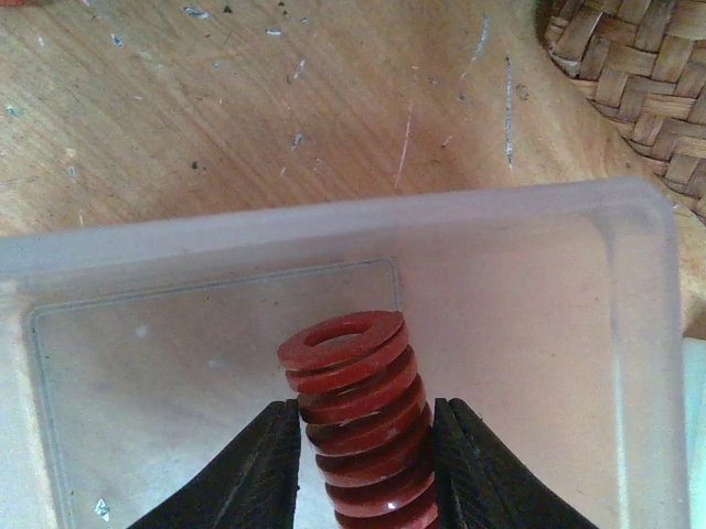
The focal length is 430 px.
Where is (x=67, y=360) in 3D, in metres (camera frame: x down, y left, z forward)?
(0.020, 0.065, 0.095)

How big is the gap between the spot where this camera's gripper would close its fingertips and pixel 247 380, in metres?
0.032

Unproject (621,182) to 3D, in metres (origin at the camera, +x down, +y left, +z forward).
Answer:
(-0.031, -0.093, 0.152)

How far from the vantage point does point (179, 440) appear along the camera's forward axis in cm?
10.3

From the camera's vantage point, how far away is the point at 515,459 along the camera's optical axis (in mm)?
63

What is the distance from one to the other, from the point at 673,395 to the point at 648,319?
0.034m

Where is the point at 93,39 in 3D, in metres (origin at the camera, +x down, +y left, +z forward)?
(-0.051, 0.059, 0.094)

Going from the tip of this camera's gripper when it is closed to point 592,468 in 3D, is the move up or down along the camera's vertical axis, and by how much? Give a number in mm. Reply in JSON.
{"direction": "down", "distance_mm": 38}

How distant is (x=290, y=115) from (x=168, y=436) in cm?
8.5

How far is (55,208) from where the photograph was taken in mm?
93

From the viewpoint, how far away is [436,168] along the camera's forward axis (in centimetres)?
12.6

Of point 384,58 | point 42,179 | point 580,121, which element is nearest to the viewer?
point 42,179

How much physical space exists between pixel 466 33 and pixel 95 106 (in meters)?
0.102

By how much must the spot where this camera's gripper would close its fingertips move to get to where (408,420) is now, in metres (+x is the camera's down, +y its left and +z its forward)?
(-0.002, -0.009, -0.006)

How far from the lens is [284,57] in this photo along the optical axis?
0.109 meters

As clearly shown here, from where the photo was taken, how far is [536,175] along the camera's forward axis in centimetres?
13.9

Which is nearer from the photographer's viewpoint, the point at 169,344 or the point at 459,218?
the point at 169,344

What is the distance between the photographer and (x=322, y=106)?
0.372 ft

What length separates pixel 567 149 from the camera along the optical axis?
0.468 feet

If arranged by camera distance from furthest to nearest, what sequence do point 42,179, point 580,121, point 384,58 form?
point 580,121, point 384,58, point 42,179

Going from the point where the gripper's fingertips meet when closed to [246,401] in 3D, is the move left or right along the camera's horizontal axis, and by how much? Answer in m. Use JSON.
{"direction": "left", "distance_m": 0.030}

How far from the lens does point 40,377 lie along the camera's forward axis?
9.3 centimetres

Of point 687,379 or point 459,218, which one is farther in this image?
point 687,379

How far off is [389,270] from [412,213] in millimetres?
18

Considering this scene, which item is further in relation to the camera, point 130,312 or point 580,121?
point 580,121

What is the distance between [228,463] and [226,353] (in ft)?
0.149

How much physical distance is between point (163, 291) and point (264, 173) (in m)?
0.038
